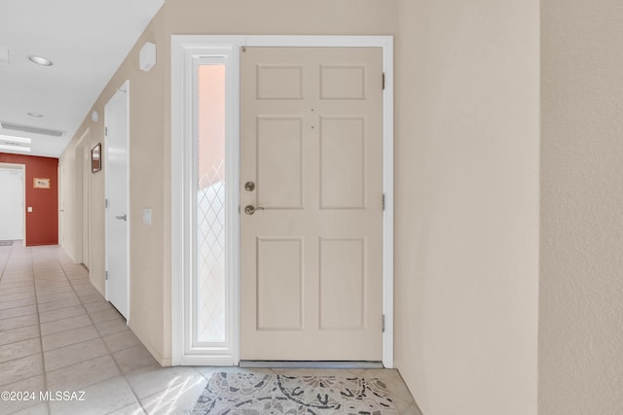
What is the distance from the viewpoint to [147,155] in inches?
68.8

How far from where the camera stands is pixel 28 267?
3.92 m

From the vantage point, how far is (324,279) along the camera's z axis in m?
1.55

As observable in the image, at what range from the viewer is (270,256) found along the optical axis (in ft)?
5.09

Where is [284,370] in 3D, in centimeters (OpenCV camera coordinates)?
(-16, 98, 149)

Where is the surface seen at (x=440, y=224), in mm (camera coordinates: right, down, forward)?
(568, 73, 1098)

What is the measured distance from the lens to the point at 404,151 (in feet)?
4.75

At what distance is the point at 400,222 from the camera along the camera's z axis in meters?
1.49

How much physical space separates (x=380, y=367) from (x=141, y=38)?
287cm

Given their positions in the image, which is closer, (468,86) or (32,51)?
(468,86)

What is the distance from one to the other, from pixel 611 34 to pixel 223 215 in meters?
1.64

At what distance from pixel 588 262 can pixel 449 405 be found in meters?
0.87

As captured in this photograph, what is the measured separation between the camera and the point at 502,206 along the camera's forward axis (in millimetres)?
761

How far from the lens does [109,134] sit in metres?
2.47

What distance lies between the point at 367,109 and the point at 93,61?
252 cm

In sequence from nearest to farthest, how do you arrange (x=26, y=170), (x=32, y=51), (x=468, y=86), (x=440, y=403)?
(x=468, y=86)
(x=440, y=403)
(x=32, y=51)
(x=26, y=170)

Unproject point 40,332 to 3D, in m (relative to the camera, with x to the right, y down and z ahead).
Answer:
(-2.11, 0.98, 1.94)

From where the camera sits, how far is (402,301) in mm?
1449

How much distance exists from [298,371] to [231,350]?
43 centimetres

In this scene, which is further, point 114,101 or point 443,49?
point 114,101

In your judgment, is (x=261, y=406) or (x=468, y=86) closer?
(x=468, y=86)

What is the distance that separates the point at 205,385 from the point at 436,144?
1.74 metres

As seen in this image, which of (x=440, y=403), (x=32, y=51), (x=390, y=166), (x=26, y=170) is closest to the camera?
(x=440, y=403)
